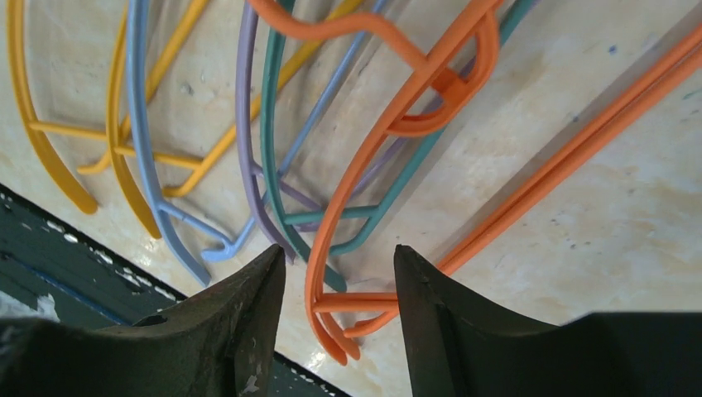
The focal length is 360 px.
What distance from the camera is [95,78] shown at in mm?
232

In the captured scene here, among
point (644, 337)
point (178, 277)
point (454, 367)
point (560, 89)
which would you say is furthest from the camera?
point (178, 277)

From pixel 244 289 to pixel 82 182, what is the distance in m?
0.254

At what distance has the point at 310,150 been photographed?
8.76 inches

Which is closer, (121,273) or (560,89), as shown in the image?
(560,89)

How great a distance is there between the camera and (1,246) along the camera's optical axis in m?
0.316

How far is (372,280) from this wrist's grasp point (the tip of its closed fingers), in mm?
112

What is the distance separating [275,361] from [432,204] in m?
0.200

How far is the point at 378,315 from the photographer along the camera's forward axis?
26.0cm

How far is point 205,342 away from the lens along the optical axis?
6.4 centimetres

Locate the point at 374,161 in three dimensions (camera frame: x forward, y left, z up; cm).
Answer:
(21.6, -1.4, 2.4)

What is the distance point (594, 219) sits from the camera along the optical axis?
0.204 m

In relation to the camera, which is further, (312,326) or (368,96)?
(312,326)

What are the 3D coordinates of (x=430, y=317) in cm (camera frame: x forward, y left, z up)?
(8.7, -1.9, -2.8)

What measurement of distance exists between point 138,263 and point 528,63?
1.034ft

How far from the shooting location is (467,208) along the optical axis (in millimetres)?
218

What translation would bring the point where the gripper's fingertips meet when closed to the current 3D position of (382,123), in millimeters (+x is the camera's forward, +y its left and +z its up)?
(11, -18, 55)

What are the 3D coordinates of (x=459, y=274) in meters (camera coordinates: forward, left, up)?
(0.238, -0.072, -0.049)

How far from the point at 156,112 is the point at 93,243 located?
146 millimetres

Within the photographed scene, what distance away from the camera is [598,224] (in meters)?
0.205

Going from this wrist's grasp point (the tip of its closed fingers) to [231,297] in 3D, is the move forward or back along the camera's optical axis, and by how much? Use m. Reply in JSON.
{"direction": "back", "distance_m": 0.061}

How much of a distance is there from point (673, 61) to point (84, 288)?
44.3cm

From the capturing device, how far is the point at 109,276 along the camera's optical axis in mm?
309

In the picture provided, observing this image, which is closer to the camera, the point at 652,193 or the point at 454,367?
the point at 454,367

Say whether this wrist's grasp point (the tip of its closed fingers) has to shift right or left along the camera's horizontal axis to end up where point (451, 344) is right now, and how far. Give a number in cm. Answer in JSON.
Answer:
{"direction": "right", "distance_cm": 2.4}

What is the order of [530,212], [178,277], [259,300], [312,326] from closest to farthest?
[259,300] < [530,212] < [312,326] < [178,277]
